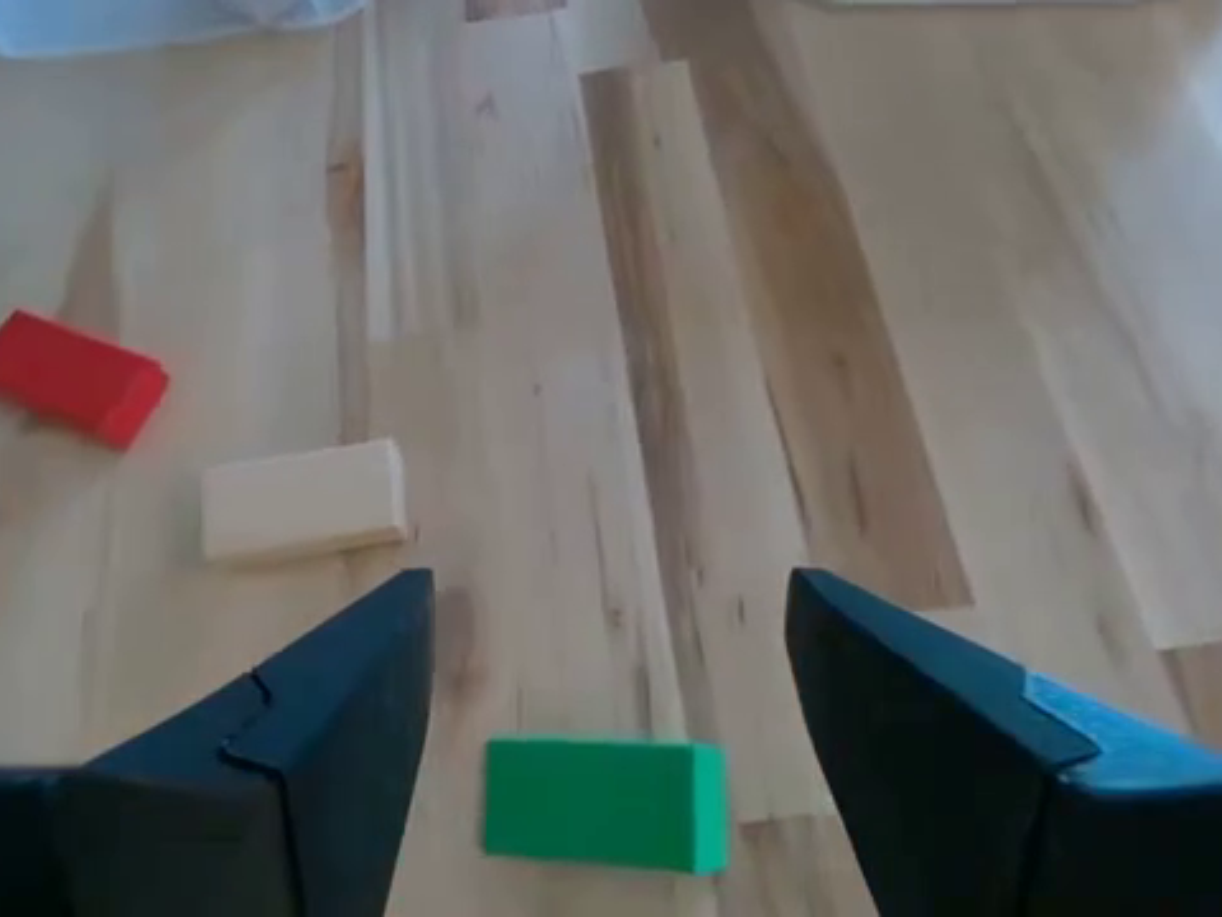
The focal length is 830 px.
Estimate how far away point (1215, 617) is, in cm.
23.1
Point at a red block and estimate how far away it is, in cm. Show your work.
Location: (70, 378)
Opposite edges: (50, 425), (86, 335)
Size in the image = √((86 − 50)² + (425 − 335)²) = 97 px
Real size ≈ 3.3 cm
Distance = focal length × real size ÷ size in the image = 830 × 3.3 ÷ 97 = 28.2 cm
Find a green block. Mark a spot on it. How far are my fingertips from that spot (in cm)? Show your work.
Where the fingertips would meet: at (624, 600), depth ≈ 10.9 cm
Green block: at (602, 803), depth ≈ 21.2 cm
Forward = object depth − fingertip depth = 21.2 − 10.9 = 10.3 cm
Right of the fingertips ≈ 0.4 cm
Down from the fingertips ≈ 7.0 cm
Distance = √(forward² + right² + down²) = √(10.3² + 0.4² + 7.0²) = 12.5 cm
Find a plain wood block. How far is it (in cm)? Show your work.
Location: (304, 500)
Opposite edges: (202, 520), (403, 488)
Size in the image = √((403 − 202)² + (520 − 488)²) = 204 px
Real size ≈ 6.3 cm
Distance = focal length × real size ÷ size in the image = 830 × 6.3 ÷ 204 = 25.6 cm
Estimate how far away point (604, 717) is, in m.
0.23
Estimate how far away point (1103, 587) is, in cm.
23.7
